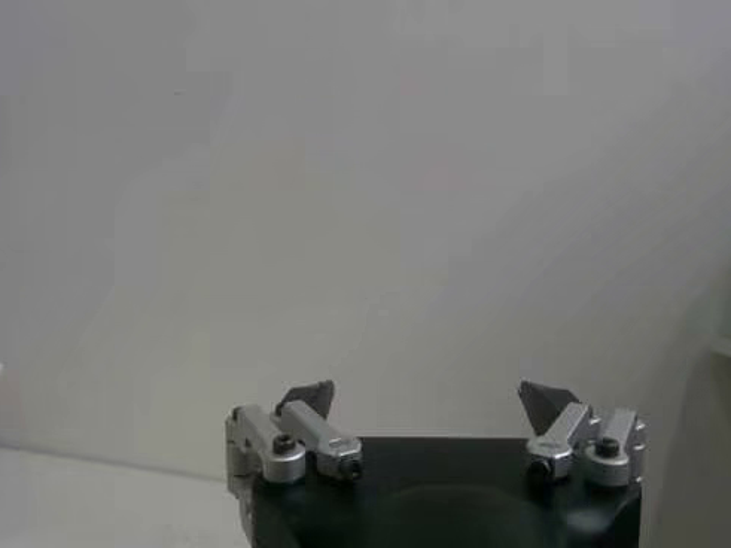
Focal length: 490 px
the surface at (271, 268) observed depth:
0.61 m
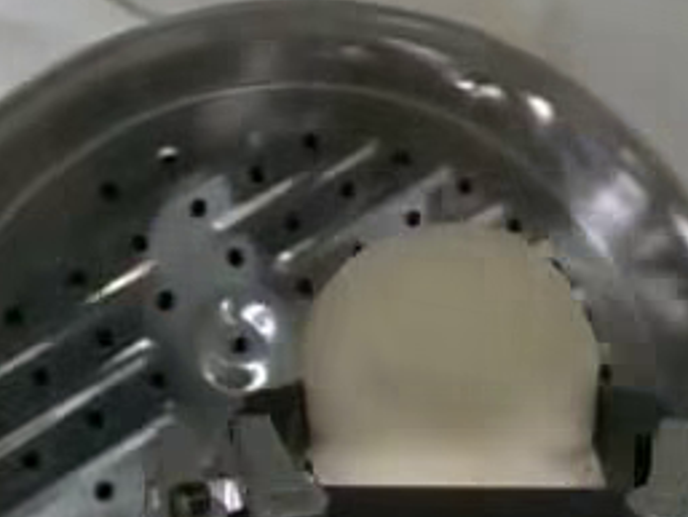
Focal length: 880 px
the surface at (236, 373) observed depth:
0.33 m
